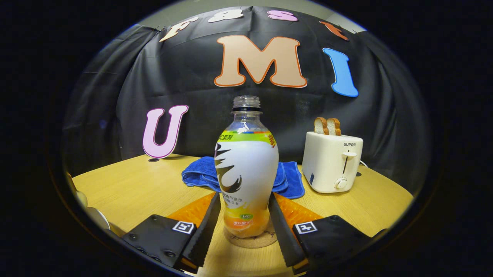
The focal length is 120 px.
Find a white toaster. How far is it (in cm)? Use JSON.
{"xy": [332, 151], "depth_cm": 22.5}
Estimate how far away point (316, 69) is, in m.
0.37
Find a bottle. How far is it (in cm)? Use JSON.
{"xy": [245, 151], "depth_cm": 9.4}
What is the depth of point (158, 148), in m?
0.51
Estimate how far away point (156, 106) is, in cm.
49.5
